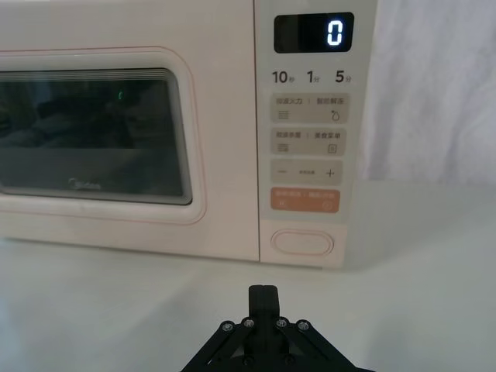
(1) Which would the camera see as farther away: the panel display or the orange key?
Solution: orange key
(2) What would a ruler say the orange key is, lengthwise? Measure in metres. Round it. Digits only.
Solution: 0.06
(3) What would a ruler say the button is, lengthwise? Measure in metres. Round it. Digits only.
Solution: 0.06
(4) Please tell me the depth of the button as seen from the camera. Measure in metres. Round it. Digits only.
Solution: 0.29
